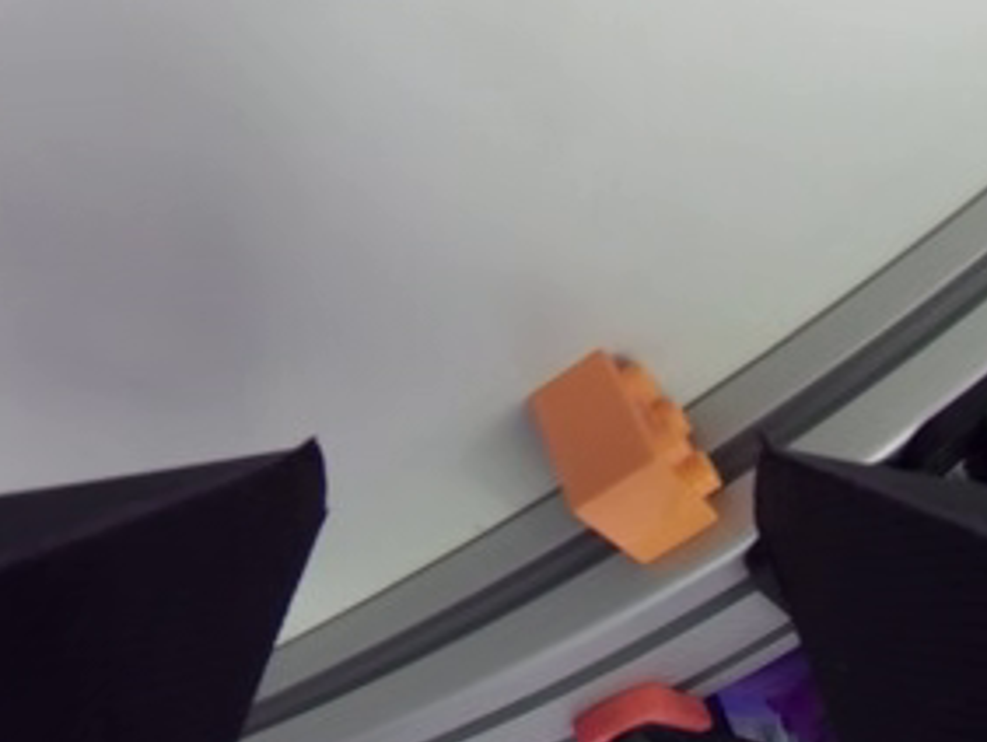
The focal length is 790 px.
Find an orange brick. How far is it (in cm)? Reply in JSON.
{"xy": [624, 449], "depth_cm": 14.4}
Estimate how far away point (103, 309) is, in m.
0.126
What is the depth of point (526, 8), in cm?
11.6
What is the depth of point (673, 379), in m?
0.175
